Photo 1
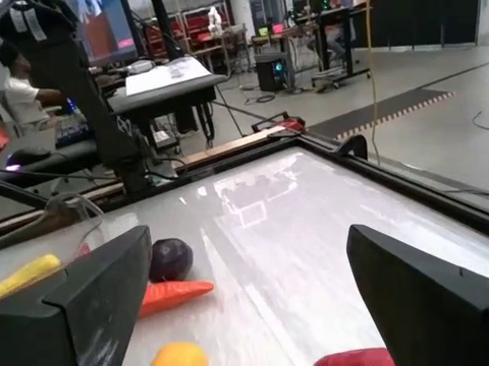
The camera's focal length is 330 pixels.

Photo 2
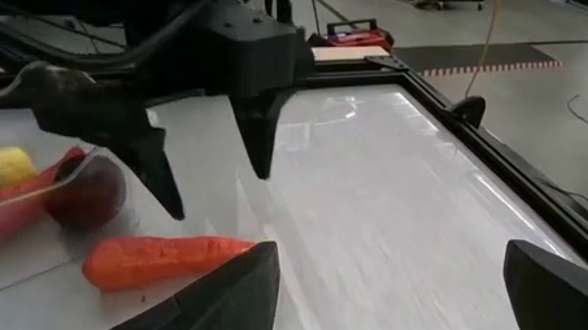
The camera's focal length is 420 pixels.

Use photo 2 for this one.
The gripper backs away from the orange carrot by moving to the right.
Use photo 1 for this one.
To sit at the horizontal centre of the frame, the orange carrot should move right.
